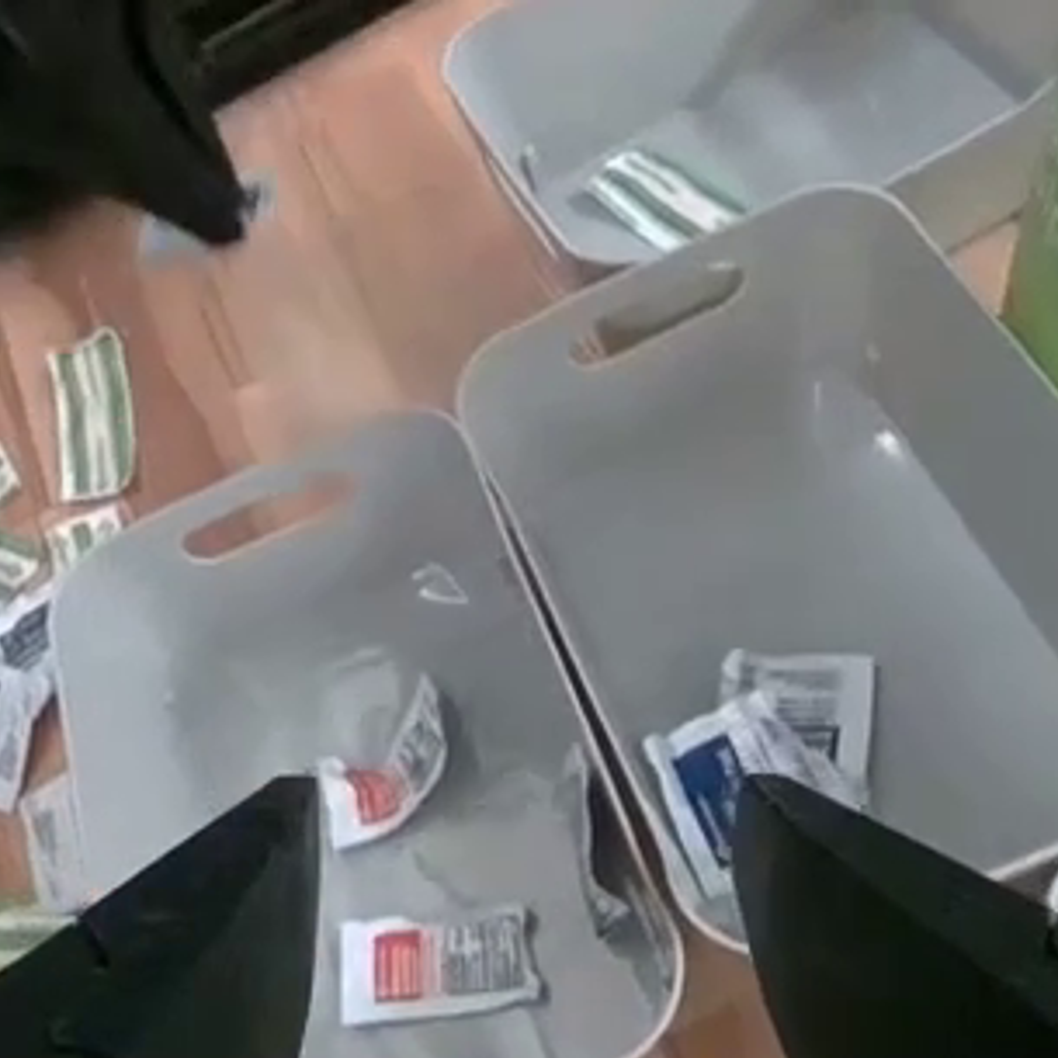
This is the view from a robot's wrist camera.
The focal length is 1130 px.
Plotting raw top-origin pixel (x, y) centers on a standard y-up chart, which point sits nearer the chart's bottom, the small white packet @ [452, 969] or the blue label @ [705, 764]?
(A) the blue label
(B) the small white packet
(A) the blue label
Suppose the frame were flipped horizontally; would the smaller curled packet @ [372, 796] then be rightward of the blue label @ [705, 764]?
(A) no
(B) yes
(B) yes
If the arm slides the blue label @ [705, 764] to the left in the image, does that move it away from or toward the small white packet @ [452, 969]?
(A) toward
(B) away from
(A) toward
